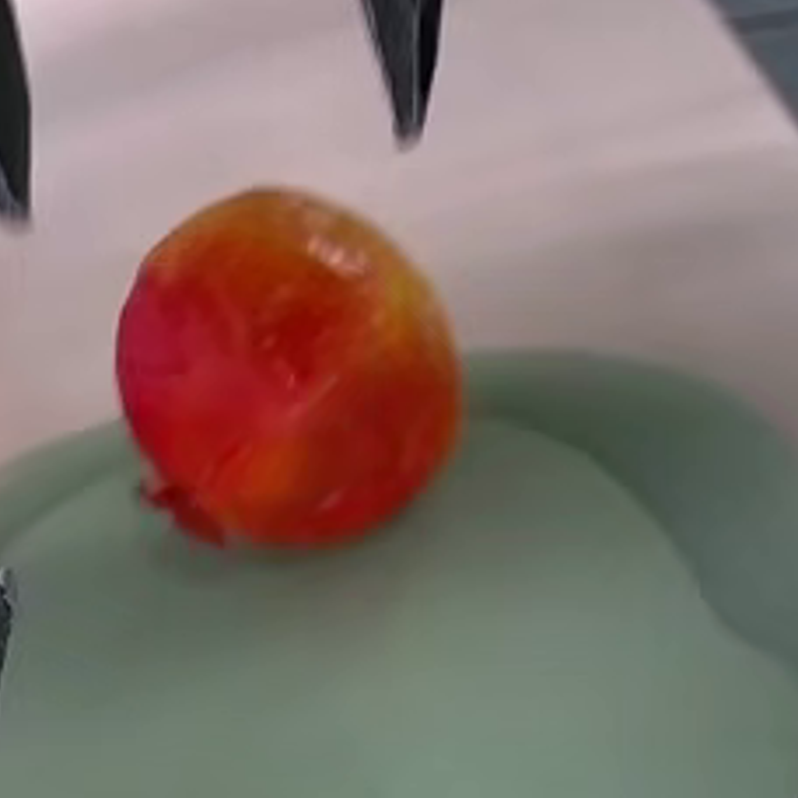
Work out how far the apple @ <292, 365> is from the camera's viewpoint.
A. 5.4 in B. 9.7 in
B. 9.7 in
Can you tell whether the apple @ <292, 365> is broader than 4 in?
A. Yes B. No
B. No
